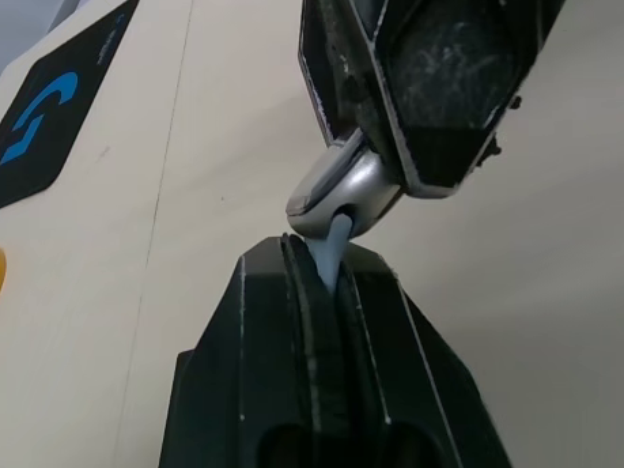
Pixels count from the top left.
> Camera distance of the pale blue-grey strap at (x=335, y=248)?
3.0 inches
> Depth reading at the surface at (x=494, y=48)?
2.5 inches
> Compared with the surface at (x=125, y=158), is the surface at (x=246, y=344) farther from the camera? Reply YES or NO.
NO
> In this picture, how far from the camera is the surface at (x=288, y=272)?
2.9 inches
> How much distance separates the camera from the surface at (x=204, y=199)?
12.6 inches
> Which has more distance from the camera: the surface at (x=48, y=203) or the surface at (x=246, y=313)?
the surface at (x=48, y=203)
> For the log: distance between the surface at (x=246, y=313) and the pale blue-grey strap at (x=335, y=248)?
0.7 inches
